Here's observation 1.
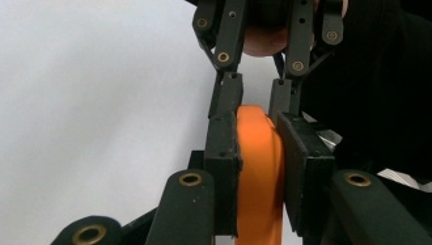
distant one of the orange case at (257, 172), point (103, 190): Point (103, 190).
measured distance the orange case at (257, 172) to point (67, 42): 297 millimetres.
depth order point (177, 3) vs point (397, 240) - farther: Point (177, 3).
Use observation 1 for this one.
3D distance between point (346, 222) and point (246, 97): 321 millimetres.
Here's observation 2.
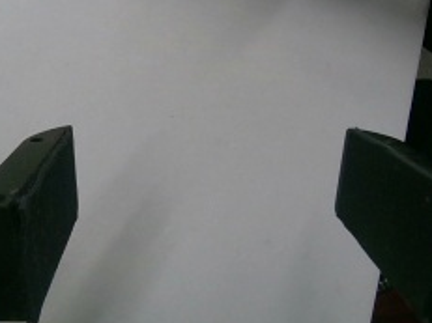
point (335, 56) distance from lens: 272 millimetres.
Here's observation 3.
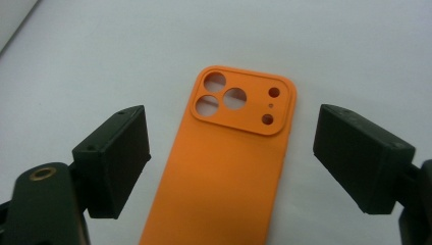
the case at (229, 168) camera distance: 144 millimetres.
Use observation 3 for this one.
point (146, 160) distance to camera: 100 millimetres.
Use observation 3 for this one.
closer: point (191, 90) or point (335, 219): Point (335, 219).
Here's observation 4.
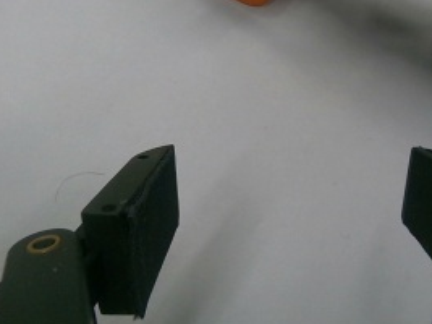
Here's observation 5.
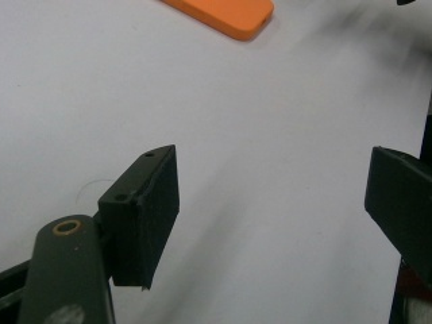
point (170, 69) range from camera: 222 millimetres.
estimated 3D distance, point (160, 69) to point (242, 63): 68 millimetres.
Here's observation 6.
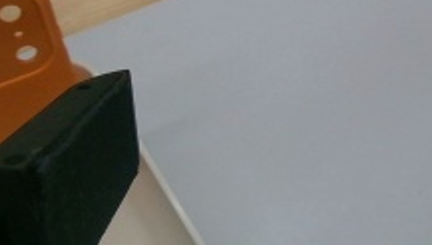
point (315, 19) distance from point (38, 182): 350 millimetres.
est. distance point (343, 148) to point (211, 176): 102 millimetres.
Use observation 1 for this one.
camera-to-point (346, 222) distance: 62 millimetres.
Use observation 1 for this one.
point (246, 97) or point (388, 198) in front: Point (388, 198).
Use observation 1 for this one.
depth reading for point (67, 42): 309 millimetres.
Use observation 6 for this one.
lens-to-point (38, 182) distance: 67 millimetres.
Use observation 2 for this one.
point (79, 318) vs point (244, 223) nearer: Point (79, 318).
